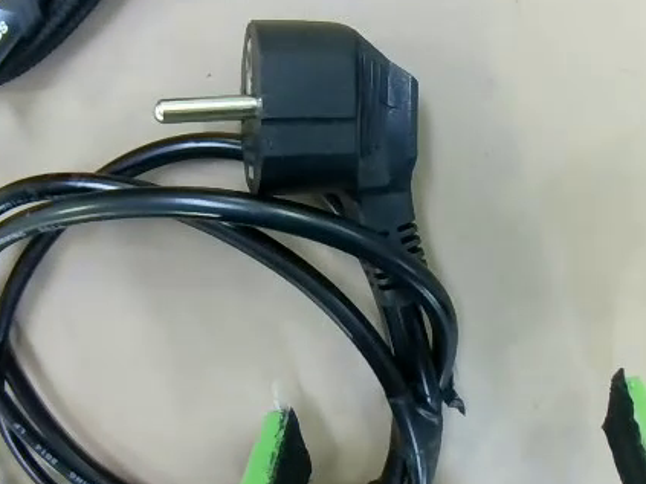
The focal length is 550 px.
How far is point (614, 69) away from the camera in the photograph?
0.122m

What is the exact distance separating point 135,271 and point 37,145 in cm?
4.8

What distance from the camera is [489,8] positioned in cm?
12.3

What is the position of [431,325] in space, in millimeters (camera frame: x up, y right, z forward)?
(-21, 27, 135)

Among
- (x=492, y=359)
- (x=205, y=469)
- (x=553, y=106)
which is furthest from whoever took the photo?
(x=205, y=469)

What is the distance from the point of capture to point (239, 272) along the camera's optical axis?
152 mm

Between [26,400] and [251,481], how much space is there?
0.347 feet

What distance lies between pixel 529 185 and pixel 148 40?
106mm

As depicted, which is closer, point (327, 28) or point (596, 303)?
point (327, 28)

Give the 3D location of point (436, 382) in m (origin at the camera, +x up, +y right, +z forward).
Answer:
(-0.037, 0.029, 0.140)

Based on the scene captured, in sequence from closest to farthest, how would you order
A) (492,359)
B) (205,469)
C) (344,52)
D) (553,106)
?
(344,52) → (553,106) → (492,359) → (205,469)

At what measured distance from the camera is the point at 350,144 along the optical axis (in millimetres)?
109

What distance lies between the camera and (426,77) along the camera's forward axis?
130mm

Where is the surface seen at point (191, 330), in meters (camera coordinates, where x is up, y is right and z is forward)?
(-0.026, -0.039, 0.159)

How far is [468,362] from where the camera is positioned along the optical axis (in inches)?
5.94

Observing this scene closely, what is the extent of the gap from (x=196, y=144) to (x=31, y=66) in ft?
0.177

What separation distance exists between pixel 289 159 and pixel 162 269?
6.5 centimetres

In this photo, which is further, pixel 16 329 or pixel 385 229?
pixel 16 329

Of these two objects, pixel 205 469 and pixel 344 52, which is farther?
pixel 205 469

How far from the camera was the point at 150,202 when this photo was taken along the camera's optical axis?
4.86 inches

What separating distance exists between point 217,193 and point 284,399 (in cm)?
7.2

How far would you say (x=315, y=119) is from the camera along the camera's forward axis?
0.349ft

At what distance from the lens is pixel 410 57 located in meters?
0.129
